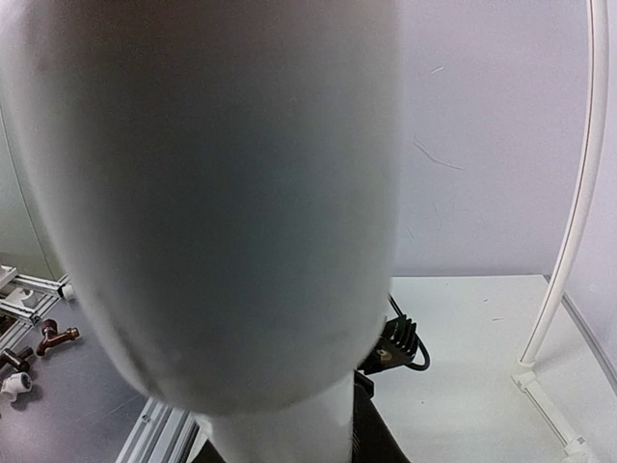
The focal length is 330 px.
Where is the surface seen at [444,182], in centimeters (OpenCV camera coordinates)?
(30.2, -10.4, 65.3)

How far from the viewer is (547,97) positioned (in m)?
0.527

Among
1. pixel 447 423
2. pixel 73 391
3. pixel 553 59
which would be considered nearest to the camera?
pixel 447 423

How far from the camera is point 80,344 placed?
1.826 feet

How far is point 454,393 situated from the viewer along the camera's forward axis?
1.456ft

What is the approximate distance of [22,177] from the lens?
4.161 ft

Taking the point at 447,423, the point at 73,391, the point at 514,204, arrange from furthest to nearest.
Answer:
1. the point at 514,204
2. the point at 73,391
3. the point at 447,423

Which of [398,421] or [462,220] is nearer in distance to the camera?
[398,421]

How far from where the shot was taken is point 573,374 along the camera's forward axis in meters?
0.415

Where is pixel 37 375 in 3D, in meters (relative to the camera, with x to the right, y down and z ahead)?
(-0.524, 0.284, 0.470)

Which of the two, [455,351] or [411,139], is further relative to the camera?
[411,139]

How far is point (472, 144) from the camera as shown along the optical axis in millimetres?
607

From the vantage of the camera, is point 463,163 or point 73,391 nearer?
point 73,391

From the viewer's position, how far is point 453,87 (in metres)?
0.562

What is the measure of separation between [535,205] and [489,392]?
0.450 m

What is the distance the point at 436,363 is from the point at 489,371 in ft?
0.318

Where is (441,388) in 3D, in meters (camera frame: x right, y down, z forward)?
(0.221, 0.247, 0.456)

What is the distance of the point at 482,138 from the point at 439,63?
17.8 cm

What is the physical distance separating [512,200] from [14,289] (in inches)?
52.72

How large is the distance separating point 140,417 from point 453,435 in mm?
468

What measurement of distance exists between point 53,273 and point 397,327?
195.2cm

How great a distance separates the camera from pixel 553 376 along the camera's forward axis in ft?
1.394

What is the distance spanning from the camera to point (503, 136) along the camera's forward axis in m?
0.586
